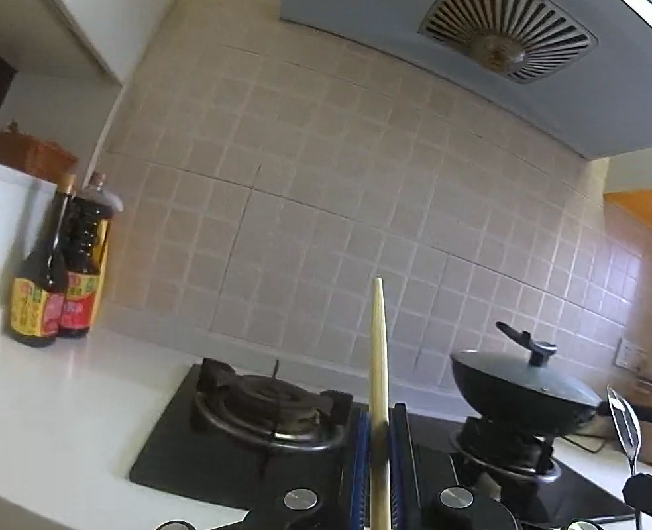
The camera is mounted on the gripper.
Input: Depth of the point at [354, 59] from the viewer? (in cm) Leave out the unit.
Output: 85.2
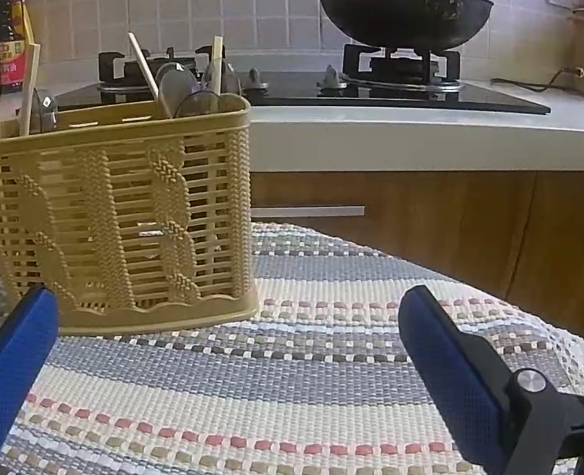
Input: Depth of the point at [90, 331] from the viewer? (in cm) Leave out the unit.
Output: 26.8
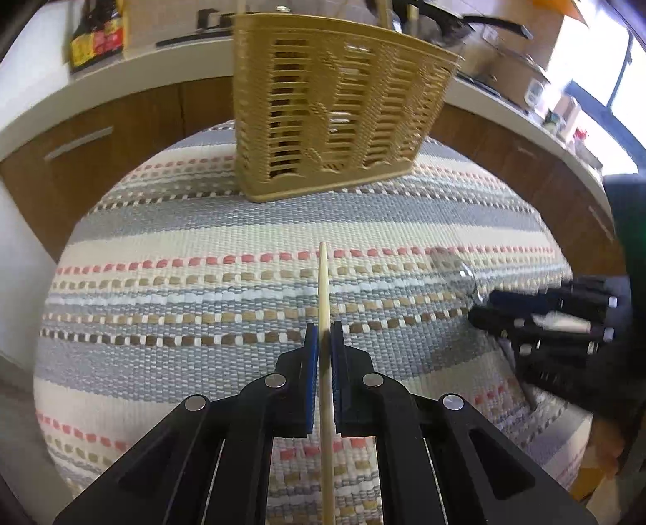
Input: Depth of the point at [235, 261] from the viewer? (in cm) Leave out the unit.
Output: 16.9
